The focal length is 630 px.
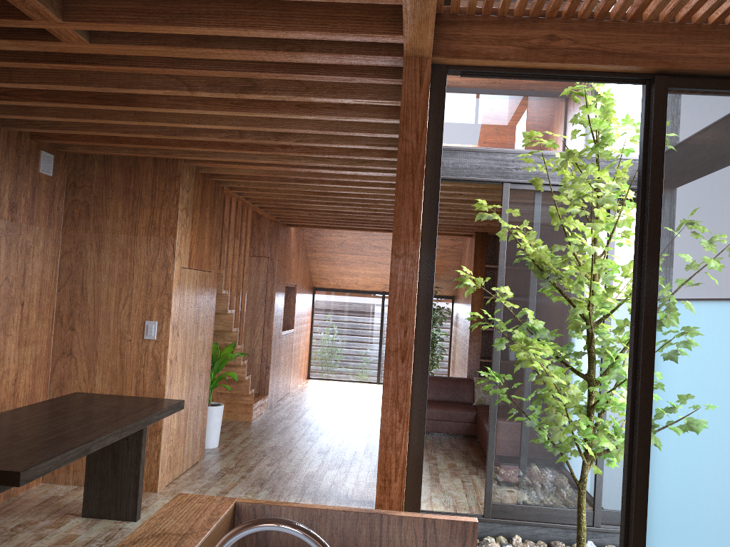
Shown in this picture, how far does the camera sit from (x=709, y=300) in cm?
220

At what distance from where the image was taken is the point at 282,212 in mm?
6952

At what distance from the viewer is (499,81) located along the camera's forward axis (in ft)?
14.3

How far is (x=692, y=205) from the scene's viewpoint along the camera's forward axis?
2218 millimetres

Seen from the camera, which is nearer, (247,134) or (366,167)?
(247,134)

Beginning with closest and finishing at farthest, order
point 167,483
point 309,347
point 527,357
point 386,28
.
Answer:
point 386,28 < point 527,357 < point 167,483 < point 309,347

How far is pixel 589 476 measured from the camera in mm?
4224

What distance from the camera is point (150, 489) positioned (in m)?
4.34

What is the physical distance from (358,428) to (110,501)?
11.3 ft

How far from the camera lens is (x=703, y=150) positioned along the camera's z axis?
2222 mm

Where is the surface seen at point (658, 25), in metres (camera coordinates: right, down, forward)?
(0.99, -0.88, 2.21)

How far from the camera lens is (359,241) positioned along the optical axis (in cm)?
953

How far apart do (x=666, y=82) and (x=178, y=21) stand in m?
1.70

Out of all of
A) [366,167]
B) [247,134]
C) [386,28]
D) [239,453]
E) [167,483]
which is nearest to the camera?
[386,28]

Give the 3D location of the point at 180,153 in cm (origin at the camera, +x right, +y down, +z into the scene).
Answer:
(-131, -83, 425)

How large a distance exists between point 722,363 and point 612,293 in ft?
3.42

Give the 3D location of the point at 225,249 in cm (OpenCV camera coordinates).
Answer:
(-134, -25, 567)

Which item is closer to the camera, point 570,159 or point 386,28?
point 386,28

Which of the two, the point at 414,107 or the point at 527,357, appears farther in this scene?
the point at 527,357

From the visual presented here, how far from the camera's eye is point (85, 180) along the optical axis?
4447 millimetres

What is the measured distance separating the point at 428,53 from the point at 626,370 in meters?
1.66

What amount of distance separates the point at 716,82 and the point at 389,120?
1411 mm

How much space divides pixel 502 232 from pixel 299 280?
20.2 feet
